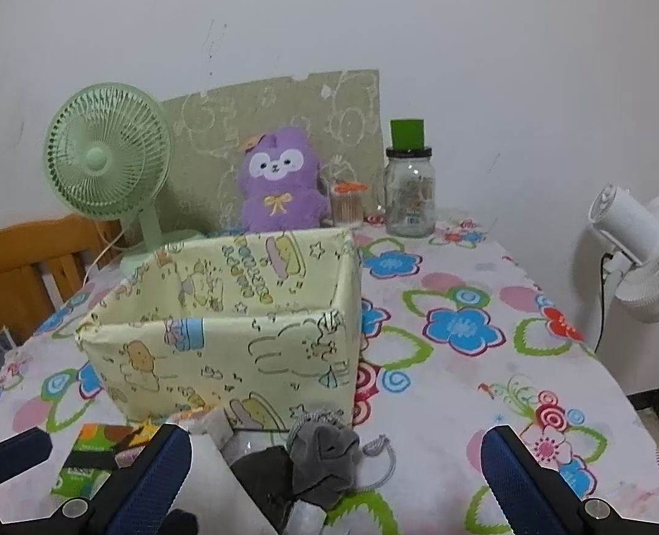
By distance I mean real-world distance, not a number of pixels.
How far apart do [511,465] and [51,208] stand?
37.79 inches

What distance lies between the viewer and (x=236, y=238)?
350 millimetres

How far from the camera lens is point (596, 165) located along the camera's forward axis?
64.9 cm

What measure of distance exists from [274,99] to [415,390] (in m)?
0.572

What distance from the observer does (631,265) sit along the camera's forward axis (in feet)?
1.844

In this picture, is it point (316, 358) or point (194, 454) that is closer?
point (194, 454)

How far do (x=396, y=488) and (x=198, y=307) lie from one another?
0.887 feet

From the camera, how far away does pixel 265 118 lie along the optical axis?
25.77 inches

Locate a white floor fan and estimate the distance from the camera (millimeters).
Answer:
(650, 249), 514 millimeters

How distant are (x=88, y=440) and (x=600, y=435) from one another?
0.382 meters

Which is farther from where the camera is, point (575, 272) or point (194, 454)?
point (575, 272)

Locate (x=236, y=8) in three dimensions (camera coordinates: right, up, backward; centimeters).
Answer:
(-17.1, 49.0, -56.4)

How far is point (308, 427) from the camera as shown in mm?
199

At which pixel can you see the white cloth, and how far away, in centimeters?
[229,523], 12.8 centimeters

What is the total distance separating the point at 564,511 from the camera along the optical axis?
5.7cm

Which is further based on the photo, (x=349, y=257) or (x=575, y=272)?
(x=575, y=272)

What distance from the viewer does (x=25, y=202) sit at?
0.693 metres

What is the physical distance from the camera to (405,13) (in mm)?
565

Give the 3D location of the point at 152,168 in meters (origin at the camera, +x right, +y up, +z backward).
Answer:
(-0.257, 0.154, -0.498)
